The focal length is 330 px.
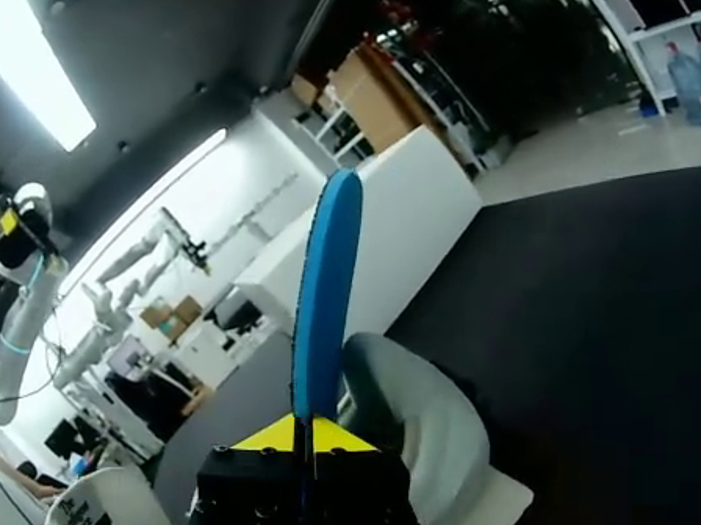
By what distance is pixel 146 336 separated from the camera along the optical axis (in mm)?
3786

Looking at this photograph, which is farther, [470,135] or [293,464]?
[470,135]

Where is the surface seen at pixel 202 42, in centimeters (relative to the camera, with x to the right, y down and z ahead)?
(-173.4, -288.8, 324.7)

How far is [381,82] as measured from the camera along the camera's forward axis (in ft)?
9.646

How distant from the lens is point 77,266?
3.539 meters

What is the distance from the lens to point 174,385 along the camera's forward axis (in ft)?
12.341

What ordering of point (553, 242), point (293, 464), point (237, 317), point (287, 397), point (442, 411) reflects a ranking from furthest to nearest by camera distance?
point (237, 317)
point (287, 397)
point (553, 242)
point (442, 411)
point (293, 464)

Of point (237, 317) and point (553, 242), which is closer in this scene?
point (553, 242)

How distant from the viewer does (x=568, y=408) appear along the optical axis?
0.146 metres

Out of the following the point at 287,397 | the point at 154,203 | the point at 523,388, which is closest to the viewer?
the point at 523,388

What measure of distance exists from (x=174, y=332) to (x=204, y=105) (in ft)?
11.683

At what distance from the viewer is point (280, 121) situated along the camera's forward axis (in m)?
4.946

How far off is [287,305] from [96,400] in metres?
2.021

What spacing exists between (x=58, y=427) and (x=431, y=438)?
566.3 centimetres

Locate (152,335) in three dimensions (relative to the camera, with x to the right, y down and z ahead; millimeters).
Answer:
(-2641, 937, 3800)

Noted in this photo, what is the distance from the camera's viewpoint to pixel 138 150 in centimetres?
413.3

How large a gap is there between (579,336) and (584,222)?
138mm

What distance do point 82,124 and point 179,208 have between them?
112.19 inches

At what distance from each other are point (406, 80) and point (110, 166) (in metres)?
4.195

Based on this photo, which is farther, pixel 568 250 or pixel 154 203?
pixel 154 203

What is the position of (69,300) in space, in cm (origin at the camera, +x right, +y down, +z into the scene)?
(-404.0, 44.5, 351.8)

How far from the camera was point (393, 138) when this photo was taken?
10.896ft

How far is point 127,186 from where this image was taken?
160.75 inches
